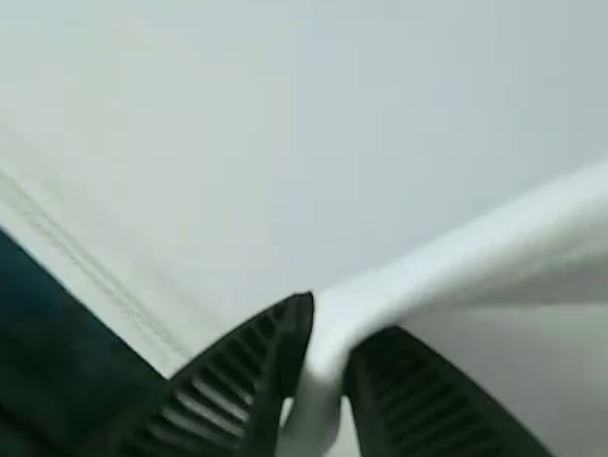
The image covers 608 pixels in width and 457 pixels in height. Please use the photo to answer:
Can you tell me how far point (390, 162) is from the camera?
1.661 feet

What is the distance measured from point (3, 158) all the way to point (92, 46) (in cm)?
11.3

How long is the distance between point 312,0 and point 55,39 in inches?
7.66

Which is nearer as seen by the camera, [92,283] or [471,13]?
[471,13]

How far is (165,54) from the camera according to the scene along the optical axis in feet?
1.607

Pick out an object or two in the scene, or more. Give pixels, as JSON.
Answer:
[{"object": "white shirt", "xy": [586, 216]}]

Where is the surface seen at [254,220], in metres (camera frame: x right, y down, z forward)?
(-0.040, -0.006, 0.522)

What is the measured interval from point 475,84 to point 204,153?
8.60 inches

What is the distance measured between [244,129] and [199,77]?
5.2cm

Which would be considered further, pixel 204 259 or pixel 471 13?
pixel 204 259

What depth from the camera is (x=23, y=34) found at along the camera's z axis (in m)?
0.495

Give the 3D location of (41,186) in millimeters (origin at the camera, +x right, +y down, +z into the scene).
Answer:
(-204, -33, 519)

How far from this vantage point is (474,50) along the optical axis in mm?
480

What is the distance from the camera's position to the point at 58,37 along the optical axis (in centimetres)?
49.3

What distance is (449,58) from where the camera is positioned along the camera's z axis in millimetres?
482

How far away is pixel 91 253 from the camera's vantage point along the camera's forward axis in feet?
1.738

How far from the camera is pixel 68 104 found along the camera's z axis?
503 mm
